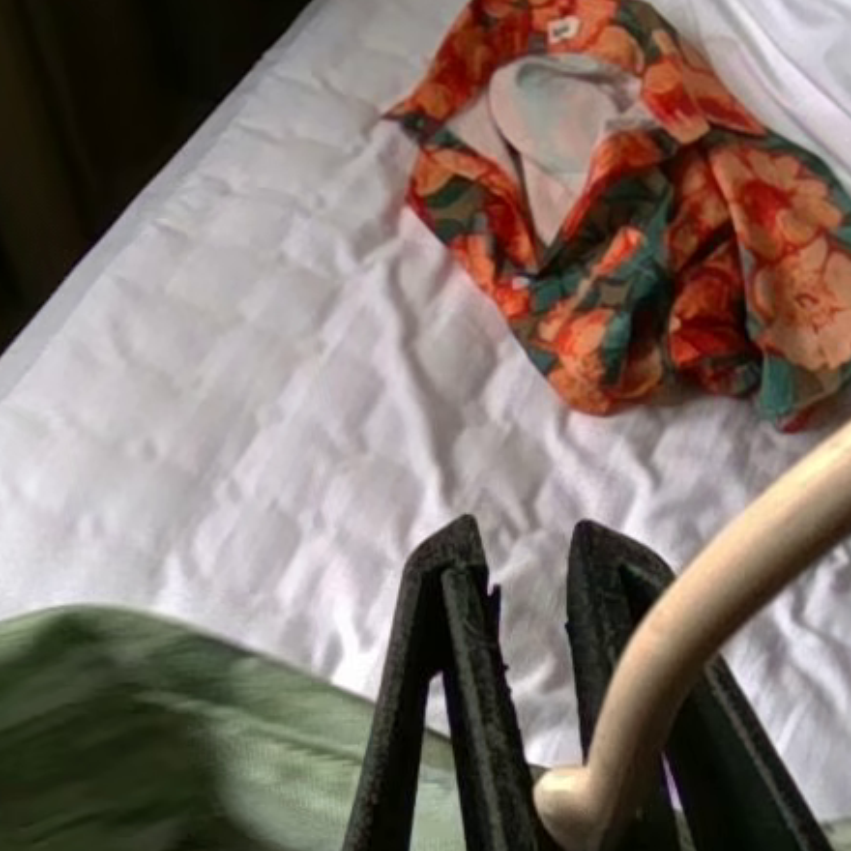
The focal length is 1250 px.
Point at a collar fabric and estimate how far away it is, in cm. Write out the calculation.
Position in the image: (714, 273)
Edge pixels: (510, 324), (748, 114)
Apparent size = √((748 − 510)² + (324 − 114)²) = 317 px
Real size ≈ 22.0 cm
Depth = focal length × real size ÷ apparent size = 1250 × 22.0 ÷ 317 = 86.8 cm
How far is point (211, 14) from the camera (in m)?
1.833
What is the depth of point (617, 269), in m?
0.839
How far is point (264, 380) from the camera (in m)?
0.879
